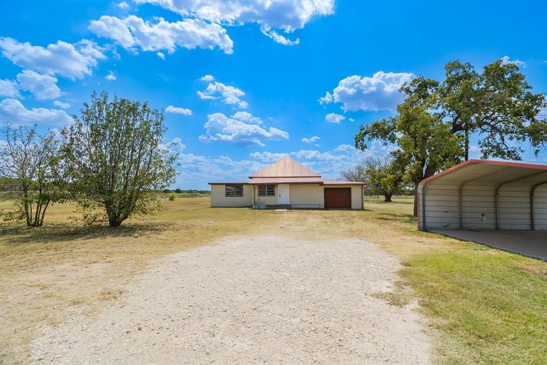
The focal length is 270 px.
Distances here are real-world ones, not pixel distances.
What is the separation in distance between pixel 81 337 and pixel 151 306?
0.90 metres

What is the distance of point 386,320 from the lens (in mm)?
3400

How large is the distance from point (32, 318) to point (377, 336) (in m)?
4.31

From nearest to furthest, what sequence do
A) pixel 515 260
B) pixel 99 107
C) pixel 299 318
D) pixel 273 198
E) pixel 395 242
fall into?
pixel 299 318 < pixel 515 260 < pixel 395 242 < pixel 99 107 < pixel 273 198

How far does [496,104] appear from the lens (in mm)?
15453

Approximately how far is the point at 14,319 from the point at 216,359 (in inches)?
114

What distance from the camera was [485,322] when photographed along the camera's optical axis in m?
3.25

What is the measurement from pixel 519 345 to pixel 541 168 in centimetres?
513

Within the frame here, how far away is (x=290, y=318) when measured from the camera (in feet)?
11.4

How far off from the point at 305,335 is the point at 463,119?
18.0 metres

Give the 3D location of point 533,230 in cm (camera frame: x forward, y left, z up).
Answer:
(1113, -1080, -200)

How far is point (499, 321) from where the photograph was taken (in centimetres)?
329

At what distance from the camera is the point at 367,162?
161ft

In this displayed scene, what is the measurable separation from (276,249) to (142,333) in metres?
4.74

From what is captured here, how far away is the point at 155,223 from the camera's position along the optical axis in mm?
13406

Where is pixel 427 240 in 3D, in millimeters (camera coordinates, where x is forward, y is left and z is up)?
(9094, -5201, -1963)

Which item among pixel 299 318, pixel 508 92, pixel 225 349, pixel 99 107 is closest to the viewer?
pixel 225 349

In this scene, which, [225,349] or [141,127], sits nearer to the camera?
[225,349]

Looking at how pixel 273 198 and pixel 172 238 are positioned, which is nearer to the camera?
pixel 172 238

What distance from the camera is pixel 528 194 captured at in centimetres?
1142

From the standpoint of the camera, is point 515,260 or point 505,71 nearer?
point 515,260

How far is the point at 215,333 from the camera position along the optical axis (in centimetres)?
311

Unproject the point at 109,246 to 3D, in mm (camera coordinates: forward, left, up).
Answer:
(8047, 4922, -1929)
